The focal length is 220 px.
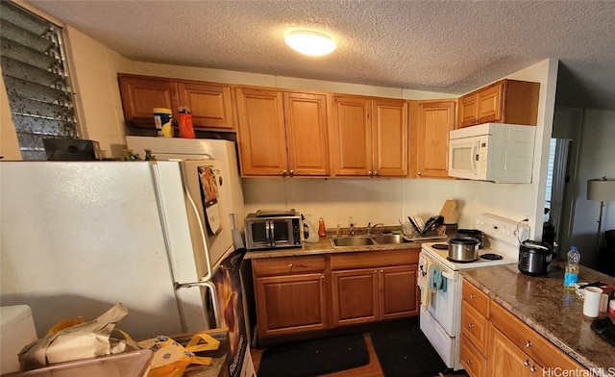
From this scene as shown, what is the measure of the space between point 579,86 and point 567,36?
52.4 inches

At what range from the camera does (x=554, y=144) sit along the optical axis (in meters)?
2.92

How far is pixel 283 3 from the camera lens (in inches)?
42.9

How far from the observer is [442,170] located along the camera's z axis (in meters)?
2.16

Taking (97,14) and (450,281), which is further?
(450,281)

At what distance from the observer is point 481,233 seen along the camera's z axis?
6.77 ft

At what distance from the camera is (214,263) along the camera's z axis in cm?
118

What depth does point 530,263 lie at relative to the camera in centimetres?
148

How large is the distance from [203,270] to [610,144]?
5.08m

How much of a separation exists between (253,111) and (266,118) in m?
0.13

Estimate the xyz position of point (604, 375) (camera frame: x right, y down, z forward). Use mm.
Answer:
(1085, 682, 793)

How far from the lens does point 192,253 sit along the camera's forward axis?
95cm

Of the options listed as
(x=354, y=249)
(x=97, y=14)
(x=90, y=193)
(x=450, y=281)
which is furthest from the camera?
(x=354, y=249)

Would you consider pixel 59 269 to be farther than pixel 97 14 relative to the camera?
No

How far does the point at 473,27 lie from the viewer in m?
1.22

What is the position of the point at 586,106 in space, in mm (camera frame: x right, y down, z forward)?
(3514, -1034, 2736)

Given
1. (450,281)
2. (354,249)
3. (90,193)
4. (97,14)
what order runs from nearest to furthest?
(90,193), (97,14), (450,281), (354,249)

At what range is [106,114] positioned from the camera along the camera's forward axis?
1573mm

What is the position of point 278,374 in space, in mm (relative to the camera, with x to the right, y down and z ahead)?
(-235, 1489, 1740)

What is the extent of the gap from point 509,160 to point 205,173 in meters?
2.16

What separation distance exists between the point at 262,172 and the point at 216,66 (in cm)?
102

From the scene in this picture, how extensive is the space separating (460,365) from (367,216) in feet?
4.72
